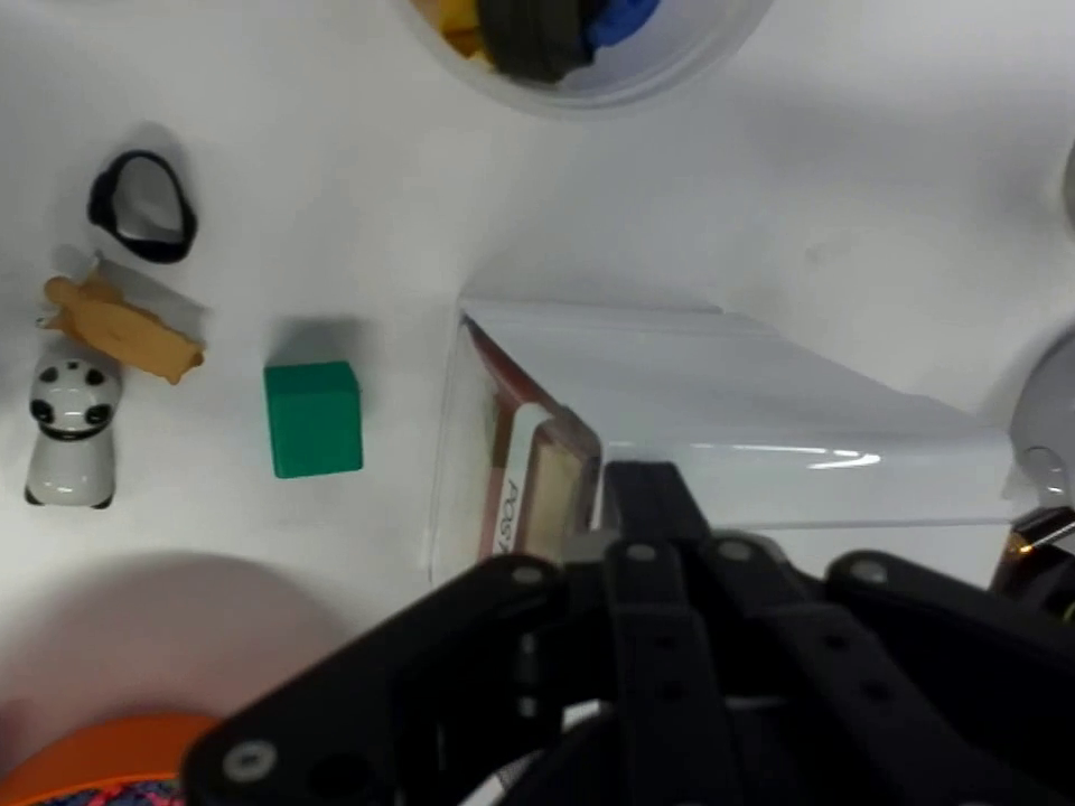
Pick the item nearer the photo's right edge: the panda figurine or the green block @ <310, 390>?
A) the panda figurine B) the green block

B

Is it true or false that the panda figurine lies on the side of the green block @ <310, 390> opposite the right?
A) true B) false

A

